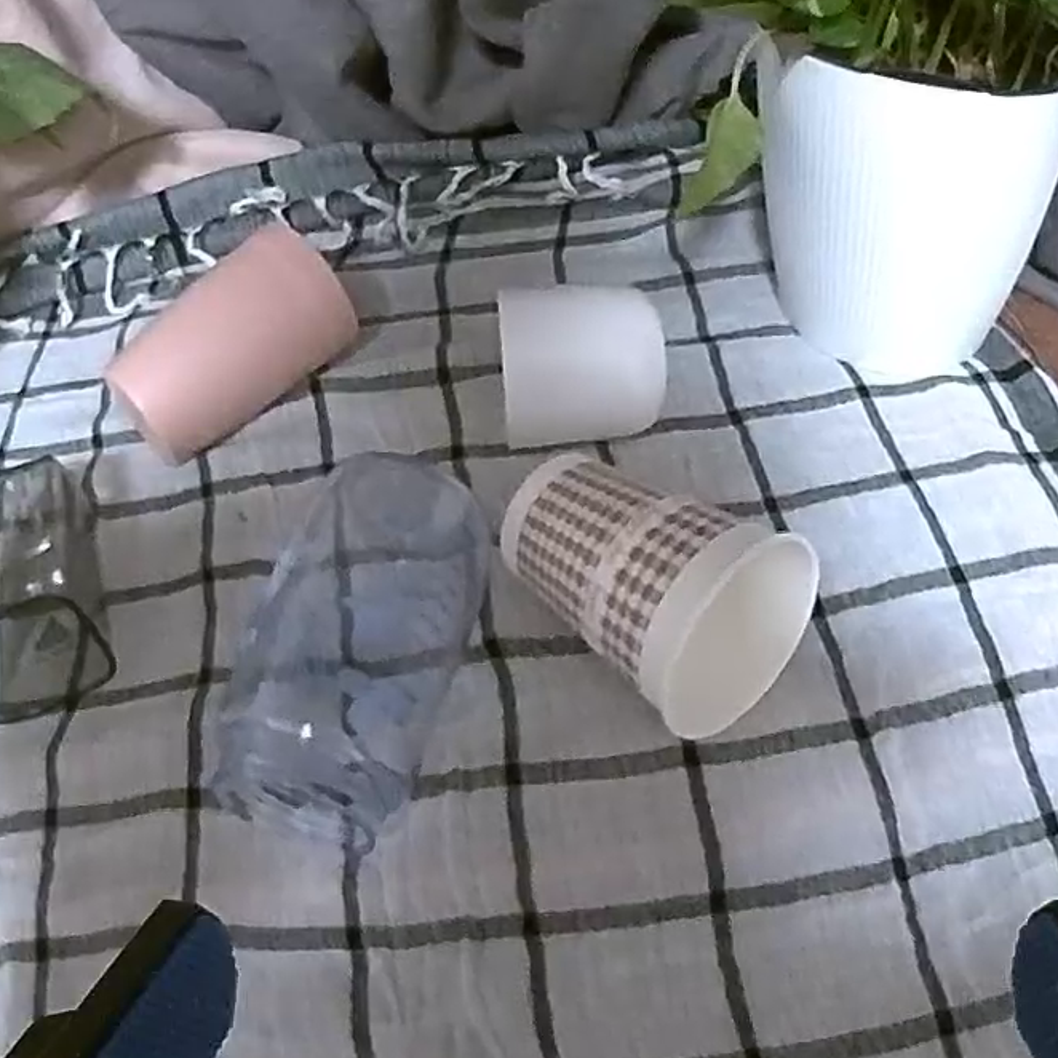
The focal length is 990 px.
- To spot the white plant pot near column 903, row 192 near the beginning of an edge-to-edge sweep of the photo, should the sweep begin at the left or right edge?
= right
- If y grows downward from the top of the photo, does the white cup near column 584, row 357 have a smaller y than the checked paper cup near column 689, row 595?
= yes
